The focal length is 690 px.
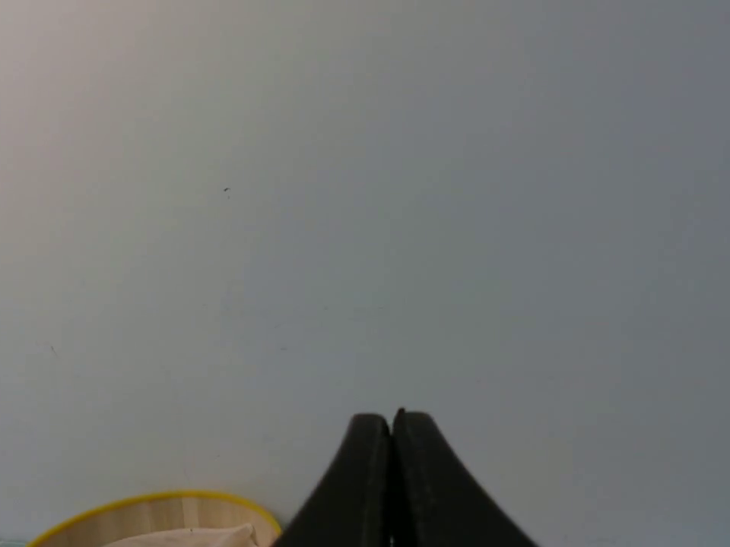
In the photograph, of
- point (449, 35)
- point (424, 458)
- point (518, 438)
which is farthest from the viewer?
point (518, 438)

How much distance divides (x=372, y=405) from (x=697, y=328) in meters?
0.32

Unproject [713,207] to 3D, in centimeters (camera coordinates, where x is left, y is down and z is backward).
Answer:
(-30.4, -5.7, -60.5)

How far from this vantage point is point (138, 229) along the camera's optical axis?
2.271 ft

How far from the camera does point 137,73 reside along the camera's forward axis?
65.3 cm

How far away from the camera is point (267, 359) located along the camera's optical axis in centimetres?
70.7

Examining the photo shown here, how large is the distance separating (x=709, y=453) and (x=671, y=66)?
36.2 centimetres

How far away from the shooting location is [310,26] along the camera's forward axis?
24.34 inches

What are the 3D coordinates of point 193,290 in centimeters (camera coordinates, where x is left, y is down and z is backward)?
(17.4, 1.7, -70.0)

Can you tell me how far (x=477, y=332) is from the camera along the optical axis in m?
0.67

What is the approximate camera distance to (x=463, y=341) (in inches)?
26.37

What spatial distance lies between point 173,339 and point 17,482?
0.27 meters

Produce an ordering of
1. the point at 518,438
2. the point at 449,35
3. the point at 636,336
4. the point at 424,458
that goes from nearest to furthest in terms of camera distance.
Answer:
the point at 424,458 < the point at 449,35 < the point at 636,336 < the point at 518,438

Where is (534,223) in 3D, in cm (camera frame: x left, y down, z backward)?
(-15.6, -4.6, -63.2)

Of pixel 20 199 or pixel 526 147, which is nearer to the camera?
pixel 526 147

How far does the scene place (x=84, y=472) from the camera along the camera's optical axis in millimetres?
773

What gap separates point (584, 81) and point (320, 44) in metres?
0.23

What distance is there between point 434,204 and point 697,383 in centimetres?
29.8

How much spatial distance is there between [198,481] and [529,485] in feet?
1.16

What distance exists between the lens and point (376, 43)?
0.61 meters

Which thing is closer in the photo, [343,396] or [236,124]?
[236,124]

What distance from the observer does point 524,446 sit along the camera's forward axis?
0.69 meters

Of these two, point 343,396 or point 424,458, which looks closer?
point 424,458
